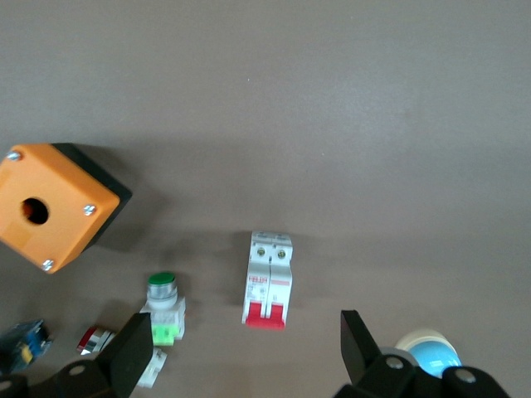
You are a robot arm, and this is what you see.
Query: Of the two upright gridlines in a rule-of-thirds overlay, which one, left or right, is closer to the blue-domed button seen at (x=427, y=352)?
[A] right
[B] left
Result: [A]
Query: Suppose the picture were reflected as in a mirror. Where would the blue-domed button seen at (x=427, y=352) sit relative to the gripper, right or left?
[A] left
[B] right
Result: [A]
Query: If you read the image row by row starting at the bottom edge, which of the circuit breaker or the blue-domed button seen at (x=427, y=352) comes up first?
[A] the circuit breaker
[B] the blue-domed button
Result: [B]
